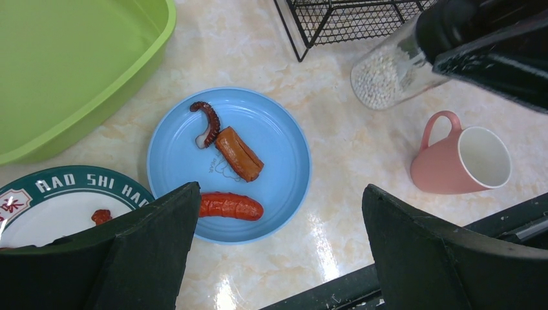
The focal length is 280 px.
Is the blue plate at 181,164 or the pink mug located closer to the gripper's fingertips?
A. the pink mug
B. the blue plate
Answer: B. the blue plate
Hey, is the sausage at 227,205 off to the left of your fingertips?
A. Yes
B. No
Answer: A. Yes
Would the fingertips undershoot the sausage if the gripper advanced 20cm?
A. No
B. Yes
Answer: A. No
